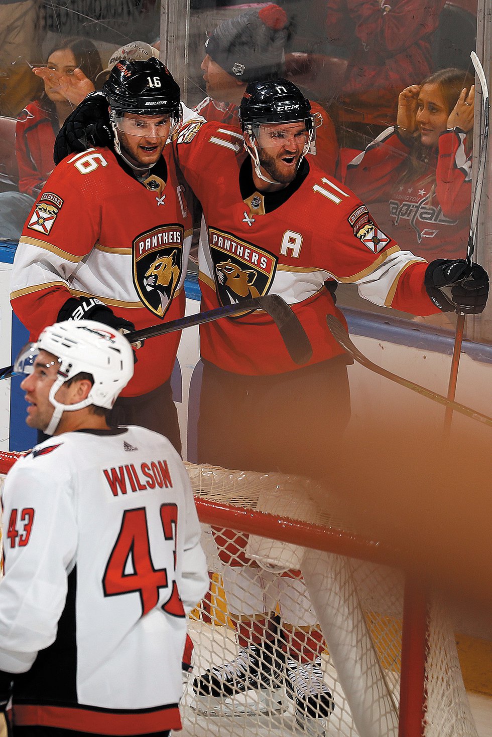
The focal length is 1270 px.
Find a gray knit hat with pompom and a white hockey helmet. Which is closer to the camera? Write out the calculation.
Gray knit hat with pompom: at (251, 43), depth ≈ 455.0 cm
White hockey helmet: at (85, 358), depth ≈ 301.9 cm
Depths: 301.9 < 455.0
Answer: white hockey helmet
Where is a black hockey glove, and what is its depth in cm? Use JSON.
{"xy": [97, 315], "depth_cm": 369.4}
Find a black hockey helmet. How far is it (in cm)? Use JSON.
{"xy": [142, 88], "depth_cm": 398.2}
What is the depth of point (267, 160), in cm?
410.4
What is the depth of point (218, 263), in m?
4.345
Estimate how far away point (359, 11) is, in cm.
440.8
